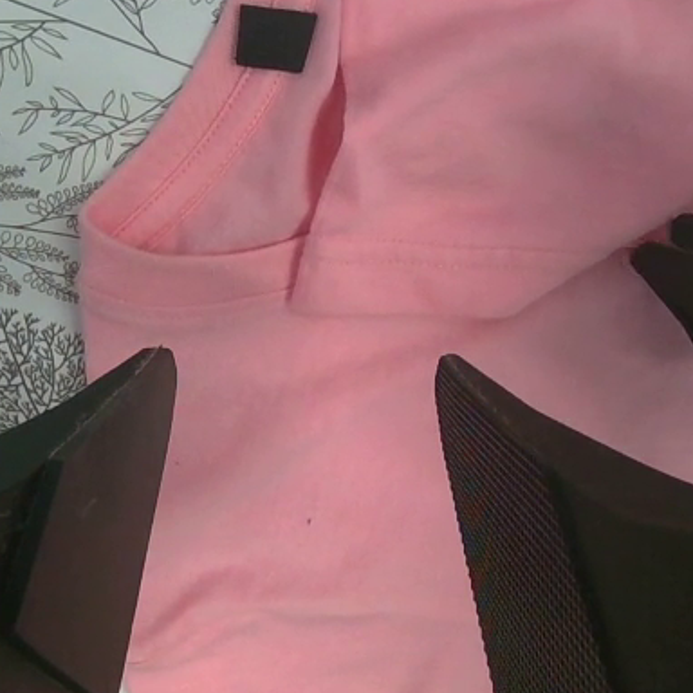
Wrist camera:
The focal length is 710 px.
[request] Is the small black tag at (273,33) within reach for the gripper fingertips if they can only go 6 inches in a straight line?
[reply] Yes.
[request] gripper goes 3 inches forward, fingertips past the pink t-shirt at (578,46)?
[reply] No.
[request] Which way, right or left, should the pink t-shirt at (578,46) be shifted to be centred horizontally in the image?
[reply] Left.
